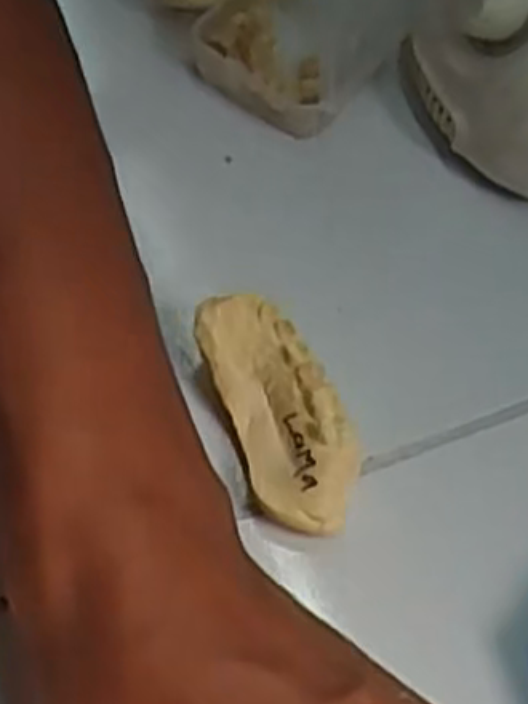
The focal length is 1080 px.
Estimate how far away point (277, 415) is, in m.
0.292
